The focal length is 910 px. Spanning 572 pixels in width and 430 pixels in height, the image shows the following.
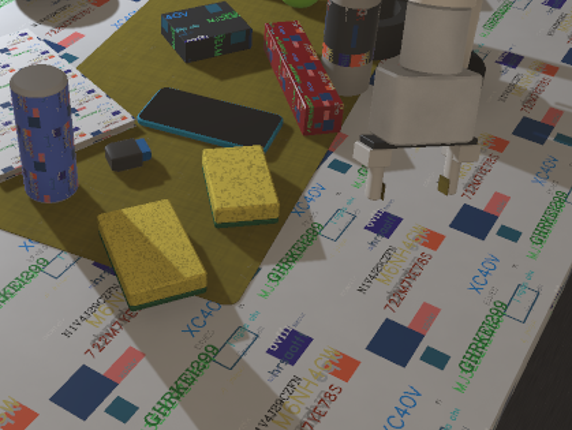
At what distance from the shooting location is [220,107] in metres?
1.025

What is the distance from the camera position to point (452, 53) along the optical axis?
2.441 feet

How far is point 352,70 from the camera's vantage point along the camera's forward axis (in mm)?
1049

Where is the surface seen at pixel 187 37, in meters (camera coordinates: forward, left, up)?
(1.094, 0.119, 0.215)

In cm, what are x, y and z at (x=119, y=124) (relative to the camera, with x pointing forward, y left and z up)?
(98.5, 18.2, 9.8)

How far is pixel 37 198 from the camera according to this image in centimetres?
88.7

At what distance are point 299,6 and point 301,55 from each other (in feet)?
0.562

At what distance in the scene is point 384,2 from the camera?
1177mm

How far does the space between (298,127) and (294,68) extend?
73 mm

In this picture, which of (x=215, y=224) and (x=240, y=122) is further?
(x=240, y=122)

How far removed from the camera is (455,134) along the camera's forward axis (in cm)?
77.9

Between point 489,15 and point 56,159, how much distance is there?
0.665 metres

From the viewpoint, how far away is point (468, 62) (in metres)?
1.069

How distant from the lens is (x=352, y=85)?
3.489 feet

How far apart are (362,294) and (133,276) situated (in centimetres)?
20.7

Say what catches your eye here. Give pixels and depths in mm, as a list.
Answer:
- phone (209,119): 1006 mm
- can (44,133): 834 mm
- bottle (355,0): 990 mm
